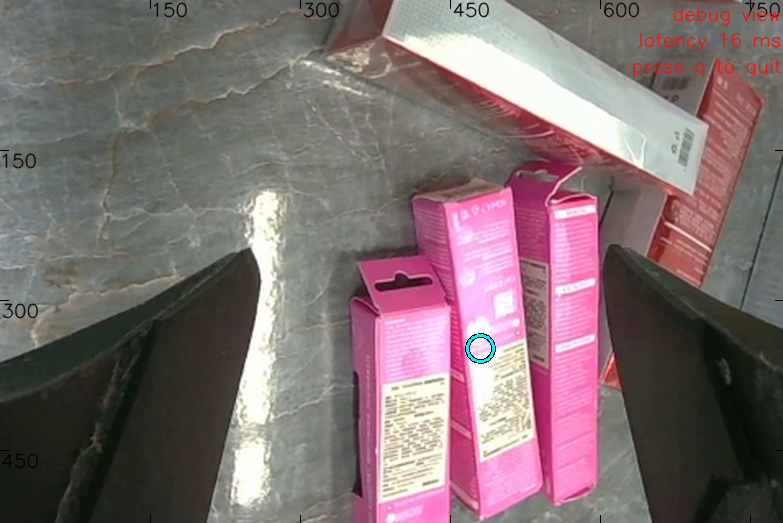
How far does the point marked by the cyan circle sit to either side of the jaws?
22 millimetres to the right.

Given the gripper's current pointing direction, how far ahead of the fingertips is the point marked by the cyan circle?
51 millimetres.

